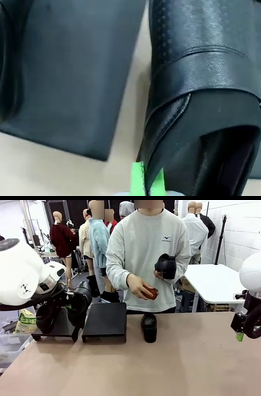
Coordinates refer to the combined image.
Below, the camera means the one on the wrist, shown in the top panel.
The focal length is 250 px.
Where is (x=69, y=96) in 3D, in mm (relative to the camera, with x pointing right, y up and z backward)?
(-73, 2, -295)

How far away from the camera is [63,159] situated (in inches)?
13.76

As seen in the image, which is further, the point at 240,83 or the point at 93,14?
the point at 93,14

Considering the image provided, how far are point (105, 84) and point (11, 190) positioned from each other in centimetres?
21.8

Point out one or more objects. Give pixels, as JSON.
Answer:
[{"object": "black shoe", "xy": [205, 79]}]

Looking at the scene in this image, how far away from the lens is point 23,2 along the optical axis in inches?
9.79

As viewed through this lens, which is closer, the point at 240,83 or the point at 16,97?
the point at 240,83

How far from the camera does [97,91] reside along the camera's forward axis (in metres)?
0.30

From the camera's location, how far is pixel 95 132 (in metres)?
0.30

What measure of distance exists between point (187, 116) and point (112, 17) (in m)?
0.22

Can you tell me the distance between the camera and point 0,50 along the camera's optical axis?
21.0 centimetres

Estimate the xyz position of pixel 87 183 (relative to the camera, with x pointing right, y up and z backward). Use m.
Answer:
(-0.064, -0.124, -0.346)

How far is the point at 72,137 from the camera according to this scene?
29.6 cm

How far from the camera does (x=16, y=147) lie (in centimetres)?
34.4

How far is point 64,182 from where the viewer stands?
1.123ft

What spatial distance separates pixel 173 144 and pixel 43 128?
0.732 feet

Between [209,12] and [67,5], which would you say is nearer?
[209,12]

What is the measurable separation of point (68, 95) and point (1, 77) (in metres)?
0.09
